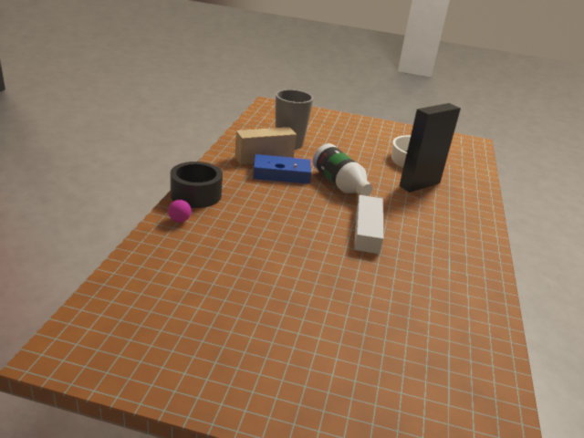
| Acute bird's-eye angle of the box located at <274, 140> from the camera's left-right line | 23 degrees |
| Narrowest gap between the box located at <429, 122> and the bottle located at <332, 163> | 9cm |
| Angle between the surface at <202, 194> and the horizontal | 90 degrees |
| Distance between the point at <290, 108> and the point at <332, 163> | 18cm |
